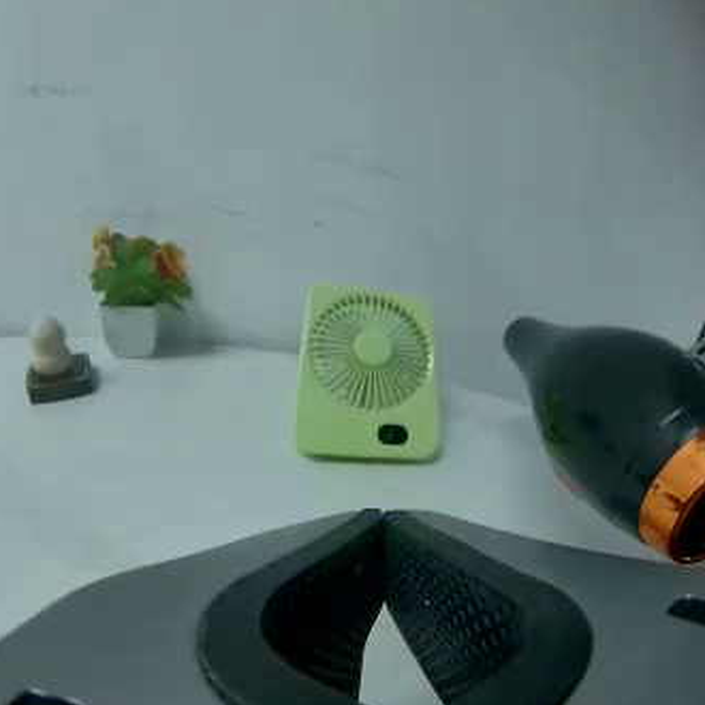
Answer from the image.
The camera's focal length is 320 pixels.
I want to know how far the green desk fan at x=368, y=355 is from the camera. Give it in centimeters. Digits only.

28.4

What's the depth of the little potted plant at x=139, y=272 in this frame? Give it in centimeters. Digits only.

28.6

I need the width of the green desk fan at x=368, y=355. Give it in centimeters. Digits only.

12.1

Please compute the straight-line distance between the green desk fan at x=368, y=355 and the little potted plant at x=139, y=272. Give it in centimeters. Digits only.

25.2

